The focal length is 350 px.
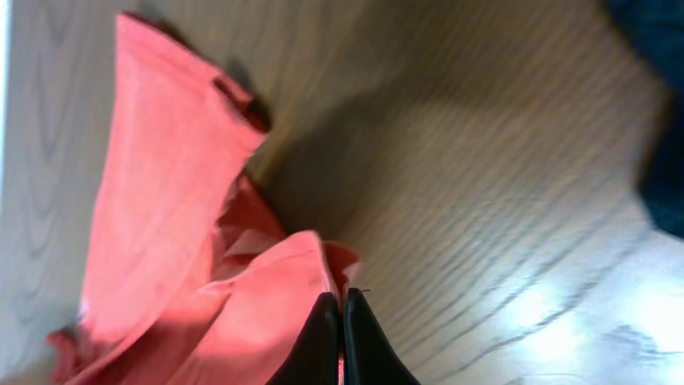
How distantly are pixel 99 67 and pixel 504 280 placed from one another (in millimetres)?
347

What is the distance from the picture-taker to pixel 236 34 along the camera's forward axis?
0.212m

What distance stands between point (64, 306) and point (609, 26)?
2.047 ft

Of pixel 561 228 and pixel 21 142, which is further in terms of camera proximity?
pixel 21 142

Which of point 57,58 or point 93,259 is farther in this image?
point 93,259

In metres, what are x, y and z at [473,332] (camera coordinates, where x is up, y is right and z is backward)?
(-0.073, 0.070, -0.178)

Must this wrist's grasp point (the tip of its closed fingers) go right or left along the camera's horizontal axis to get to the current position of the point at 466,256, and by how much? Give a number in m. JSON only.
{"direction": "right", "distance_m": 0.063}

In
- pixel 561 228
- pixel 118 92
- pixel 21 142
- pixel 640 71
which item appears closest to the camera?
pixel 640 71

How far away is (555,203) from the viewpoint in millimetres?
146

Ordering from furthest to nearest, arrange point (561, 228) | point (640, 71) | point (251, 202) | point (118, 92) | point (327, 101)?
point (118, 92) > point (251, 202) > point (327, 101) > point (561, 228) > point (640, 71)

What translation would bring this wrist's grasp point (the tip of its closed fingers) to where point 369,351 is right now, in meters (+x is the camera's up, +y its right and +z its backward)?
(0.006, 0.006, 0.033)

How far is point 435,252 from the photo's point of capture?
179 mm

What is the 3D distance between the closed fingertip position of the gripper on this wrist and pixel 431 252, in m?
0.098

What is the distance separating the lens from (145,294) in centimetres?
33.9

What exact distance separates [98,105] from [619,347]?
40.0 centimetres

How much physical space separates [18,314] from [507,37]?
2.643ft

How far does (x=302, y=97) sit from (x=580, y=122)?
13.4cm

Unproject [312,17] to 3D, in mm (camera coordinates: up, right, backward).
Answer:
(92, -14, -183)

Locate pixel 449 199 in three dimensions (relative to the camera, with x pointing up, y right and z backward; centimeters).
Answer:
(-0.4, 5.4, -16.9)

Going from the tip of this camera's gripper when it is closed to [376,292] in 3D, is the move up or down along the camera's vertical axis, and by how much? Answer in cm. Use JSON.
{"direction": "down", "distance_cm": 2.5}

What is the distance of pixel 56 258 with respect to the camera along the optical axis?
0.445 metres

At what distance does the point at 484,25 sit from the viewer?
144 millimetres

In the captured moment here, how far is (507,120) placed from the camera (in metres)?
0.148

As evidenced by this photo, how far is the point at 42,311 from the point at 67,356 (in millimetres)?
89

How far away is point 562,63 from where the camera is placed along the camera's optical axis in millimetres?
134

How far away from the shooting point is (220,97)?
0.220 meters

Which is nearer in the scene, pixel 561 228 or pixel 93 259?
pixel 561 228
